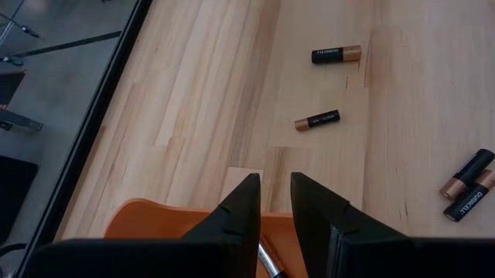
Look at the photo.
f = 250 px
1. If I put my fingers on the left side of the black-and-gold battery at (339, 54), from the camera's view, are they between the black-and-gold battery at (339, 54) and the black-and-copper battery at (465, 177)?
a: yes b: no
b
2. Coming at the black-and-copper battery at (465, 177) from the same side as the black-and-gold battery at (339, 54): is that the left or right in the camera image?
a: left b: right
a
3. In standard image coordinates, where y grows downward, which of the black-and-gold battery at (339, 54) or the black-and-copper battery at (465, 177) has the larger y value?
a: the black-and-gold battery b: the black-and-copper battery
b
